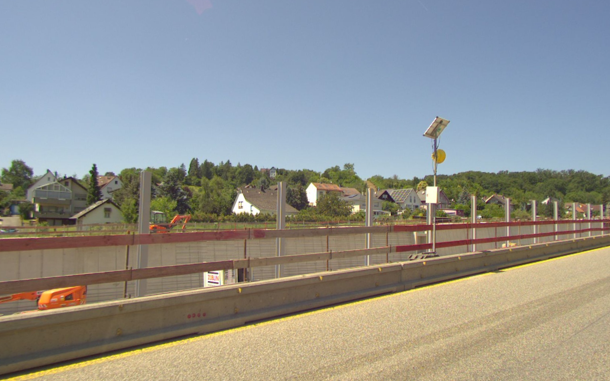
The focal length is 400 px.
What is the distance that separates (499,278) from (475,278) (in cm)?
56

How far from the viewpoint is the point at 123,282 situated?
3001 centimetres

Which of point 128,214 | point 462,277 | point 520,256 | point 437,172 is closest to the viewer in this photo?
point 462,277

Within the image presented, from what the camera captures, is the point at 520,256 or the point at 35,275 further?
the point at 35,275

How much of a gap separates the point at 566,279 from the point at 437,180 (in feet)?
11.2

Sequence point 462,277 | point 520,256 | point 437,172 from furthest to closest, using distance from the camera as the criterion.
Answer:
point 520,256
point 437,172
point 462,277

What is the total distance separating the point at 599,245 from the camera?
57.0 feet

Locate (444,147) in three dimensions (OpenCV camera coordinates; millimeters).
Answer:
(3495, -1031, 10259)

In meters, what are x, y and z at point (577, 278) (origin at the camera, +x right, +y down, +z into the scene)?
(6.04, 1.90, 9.12)

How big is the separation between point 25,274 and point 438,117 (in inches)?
1115

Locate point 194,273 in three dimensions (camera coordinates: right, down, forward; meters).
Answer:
(-9.65, 6.97, 34.06)

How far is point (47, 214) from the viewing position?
77051 millimetres

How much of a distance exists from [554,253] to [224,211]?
66.3m

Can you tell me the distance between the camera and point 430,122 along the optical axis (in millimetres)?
9983

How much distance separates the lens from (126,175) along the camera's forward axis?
78.2m

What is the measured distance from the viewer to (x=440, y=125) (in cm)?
1014

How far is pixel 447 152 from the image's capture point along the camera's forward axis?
33.3 feet

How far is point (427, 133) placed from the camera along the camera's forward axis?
33.3 ft

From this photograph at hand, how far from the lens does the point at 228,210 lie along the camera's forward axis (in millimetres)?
77025

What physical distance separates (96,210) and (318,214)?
130ft

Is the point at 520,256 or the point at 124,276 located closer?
the point at 520,256

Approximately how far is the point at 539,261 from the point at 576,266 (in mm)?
1048

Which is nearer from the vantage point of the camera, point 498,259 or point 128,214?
point 498,259
